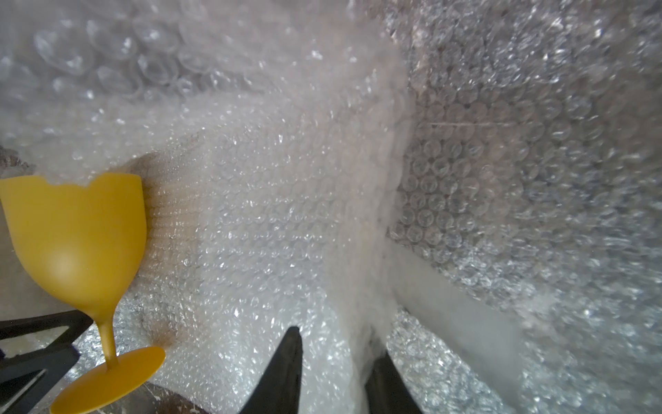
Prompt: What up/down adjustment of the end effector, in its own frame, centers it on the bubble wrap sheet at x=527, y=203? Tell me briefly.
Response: Move the gripper 3.5 cm up.

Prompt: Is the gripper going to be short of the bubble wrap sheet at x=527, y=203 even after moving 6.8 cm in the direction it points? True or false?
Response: false

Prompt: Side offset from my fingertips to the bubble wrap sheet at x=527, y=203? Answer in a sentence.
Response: The side-to-side move that centers the gripper on the bubble wrap sheet at x=527, y=203 is 10.1 cm right.

